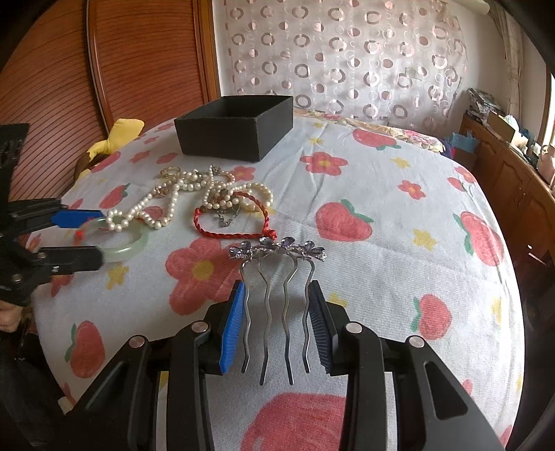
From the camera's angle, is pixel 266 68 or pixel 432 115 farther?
pixel 266 68

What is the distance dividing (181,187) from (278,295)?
15.7 cm

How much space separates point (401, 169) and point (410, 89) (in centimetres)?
187.9

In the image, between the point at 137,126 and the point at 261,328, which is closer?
the point at 261,328

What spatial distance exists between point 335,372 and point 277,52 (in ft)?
7.309

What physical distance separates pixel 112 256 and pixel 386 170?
0.959ft

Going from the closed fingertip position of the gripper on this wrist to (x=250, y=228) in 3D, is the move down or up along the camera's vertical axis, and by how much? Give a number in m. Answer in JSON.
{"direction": "up", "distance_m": 0.041}

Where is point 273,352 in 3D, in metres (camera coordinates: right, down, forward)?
(-0.002, 0.066, 0.106)

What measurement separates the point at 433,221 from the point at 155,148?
422 mm

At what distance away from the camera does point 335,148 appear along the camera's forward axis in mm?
266

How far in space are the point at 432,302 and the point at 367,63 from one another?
2.032m

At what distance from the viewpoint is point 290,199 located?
7.59 inches

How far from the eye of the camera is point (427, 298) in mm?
118

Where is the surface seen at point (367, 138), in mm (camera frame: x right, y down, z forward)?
(146, -153, 297)

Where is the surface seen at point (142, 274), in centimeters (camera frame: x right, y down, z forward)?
(-10.5, 3.2, 14.1)

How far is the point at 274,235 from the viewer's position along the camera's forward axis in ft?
0.524

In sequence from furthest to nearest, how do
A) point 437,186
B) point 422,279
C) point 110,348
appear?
1. point 437,186
2. point 422,279
3. point 110,348

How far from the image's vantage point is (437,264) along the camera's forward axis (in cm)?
13.6

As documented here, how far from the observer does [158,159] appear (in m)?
0.279

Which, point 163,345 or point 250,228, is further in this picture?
point 250,228

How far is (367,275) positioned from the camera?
0.136 meters

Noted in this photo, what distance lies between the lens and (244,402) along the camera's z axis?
8.6 cm

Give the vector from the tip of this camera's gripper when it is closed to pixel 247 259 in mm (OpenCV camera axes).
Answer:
(-21, -19, 17)

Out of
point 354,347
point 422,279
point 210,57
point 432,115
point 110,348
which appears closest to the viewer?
point 354,347

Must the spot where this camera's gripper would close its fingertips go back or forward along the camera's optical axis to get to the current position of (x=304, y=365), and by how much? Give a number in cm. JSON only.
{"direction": "back", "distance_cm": 2.9}

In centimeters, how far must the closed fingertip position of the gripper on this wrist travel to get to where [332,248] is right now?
5.3

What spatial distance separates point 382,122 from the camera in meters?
1.633
